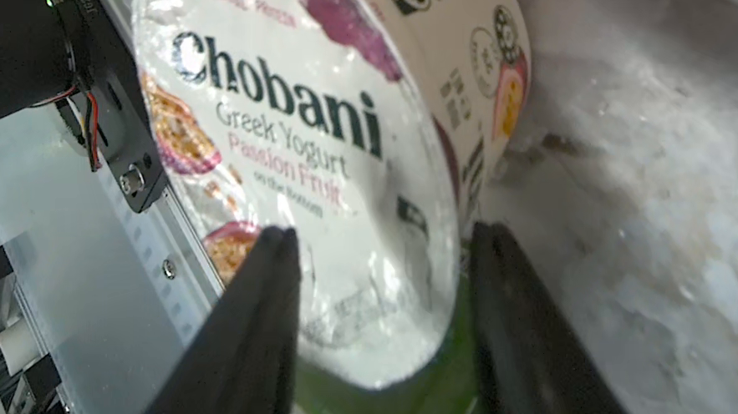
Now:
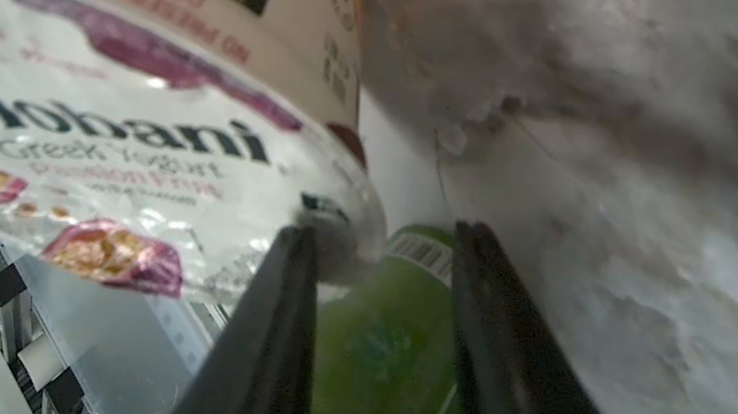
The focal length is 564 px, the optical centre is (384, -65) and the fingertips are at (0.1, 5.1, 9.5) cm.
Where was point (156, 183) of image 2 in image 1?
[301, 180]
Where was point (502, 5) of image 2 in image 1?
[553, 58]
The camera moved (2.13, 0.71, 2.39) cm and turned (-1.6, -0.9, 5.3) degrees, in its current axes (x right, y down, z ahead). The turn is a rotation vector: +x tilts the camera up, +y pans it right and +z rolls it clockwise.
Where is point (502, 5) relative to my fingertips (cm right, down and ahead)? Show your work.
In image 1: (553, 58)
Lens distortion: small
With the camera's turn undone = (553, 58) rotated by (1.6, 0.9, -5.3) degrees = (572, 26)
Shift in x = 572 - 502 = 70 px
Pixels from centre = 572 - 384 = 188 px
Depth = (focal length * move right - pixels from centre * move ahead) / shift = (564 * 2.13 - 188 * 2.39) / 70 = (1201.32 - 449.32) / 70 = 752 / 70 = 10.7 cm
Right of the camera = (x - centre x) * depth / focal length = (502 - 384) * 10.7 / 564 = 2.2 cm
Down from the camera = (y - centre y) * depth / focal length = (5 - (-65)) * 10.7 / 564 = 1.3 cm
Offset = (right, down, depth) - fingertips = (2.2, 1.3, 10.7) - (0.1, 5.1, 9.5) = (2.1, -3.8, 1.2) cm
If I closed now, would that point be between the fingertips? no
